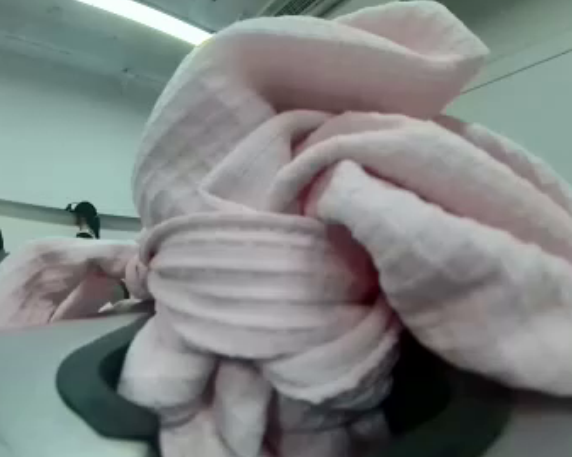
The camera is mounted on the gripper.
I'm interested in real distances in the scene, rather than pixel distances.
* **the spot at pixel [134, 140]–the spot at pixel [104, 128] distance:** 39 cm
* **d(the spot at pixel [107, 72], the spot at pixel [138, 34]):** 62 cm
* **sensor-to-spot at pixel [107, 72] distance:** 227 cm
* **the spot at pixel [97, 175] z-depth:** 234 cm
